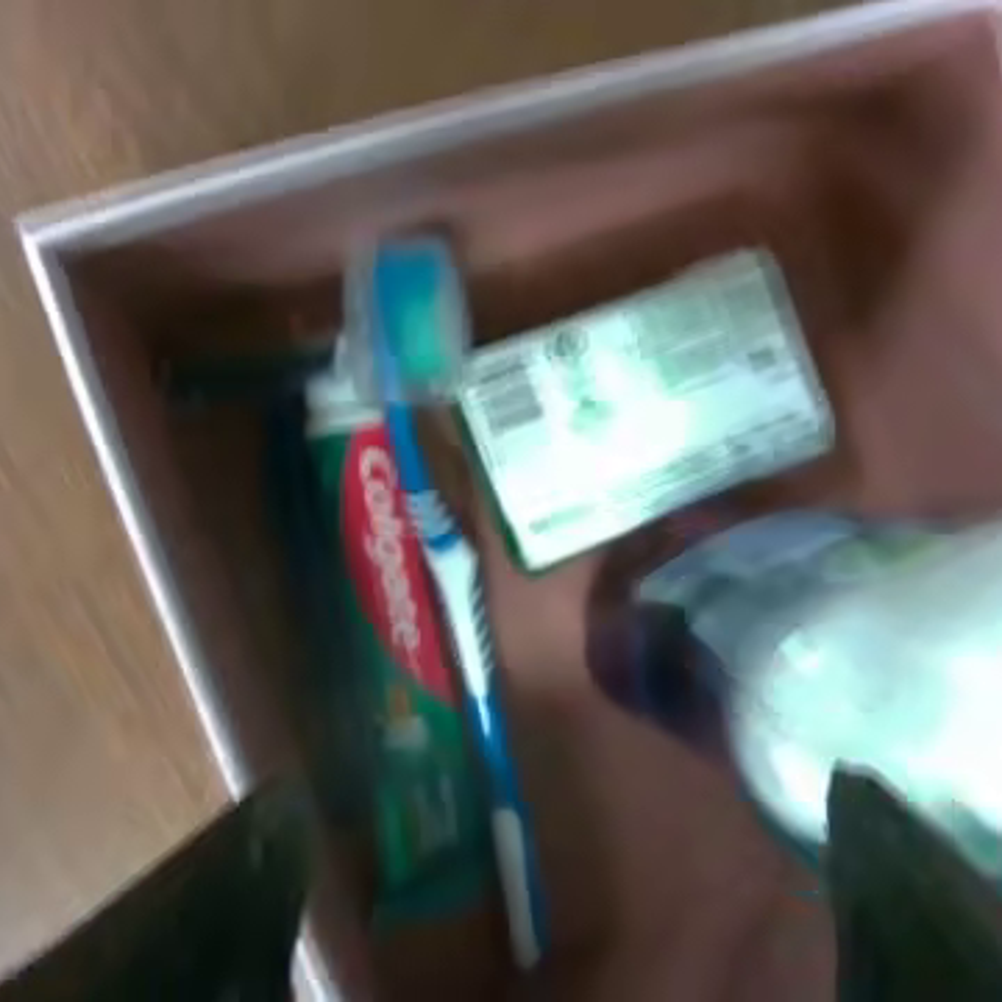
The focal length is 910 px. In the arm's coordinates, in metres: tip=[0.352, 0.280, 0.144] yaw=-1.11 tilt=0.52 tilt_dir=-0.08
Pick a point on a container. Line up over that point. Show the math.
Container: at (889, 140)
Where the gripper would land: (396, 651)
Gap right in the image ≈ 0.120 m
Gap up in the image ≈ 0.127 m
Image right, in the arm's axes = (cos(yaw), sin(yaw)) = (cos(-1.11), sin(-1.11)) = (0.445, -0.896)
Image up, in the arm's axes = (-sin(yaw), cos(yaw)) = (0.896, 0.445)
Move = gap right × image right + gap up × image up = 0.120 × (0.445, -0.896) + 0.127 × (0.896, 0.445) = (0.167, -0.051) m
New position = tip + move = (0.352, 0.280) + (0.167, -0.051) = (0.519, 0.229) m
Distance to move = √(0.167² + (-0.051)²) = 0.175 m
Already lined up (within 0.02 m)? 0.175 ≥ 0.02, so no
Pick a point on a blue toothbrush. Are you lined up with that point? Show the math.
Blue toothbrush: at (404, 290)
Where the gripper would land: (396, 651)
Gap right in the image ≈ 0.000 m
Gap up in the image ≈ 0.083 m
Image right, in the arm's axes = (cos(yaw), sin(yaw)) = (cos(-1.11), sin(-1.11)) = (0.445, -0.896)
Image up, in the arm's axes = (-sin(yaw), cos(yaw)) = (0.896, 0.445)
Move = gap right × image right + gap up × image up = 0.000 × (0.445, -0.896) + 0.083 × (0.896, 0.445) = (0.074, 0.037) m
New position = tip + move = (0.352, 0.280) + (0.074, 0.037) = (0.426, 0.317) m
Distance to move = √(0.074² + 0.037²) = 0.083 m
Lined up (within 0.02 m)? 0.083 ≥ 0.02, so no
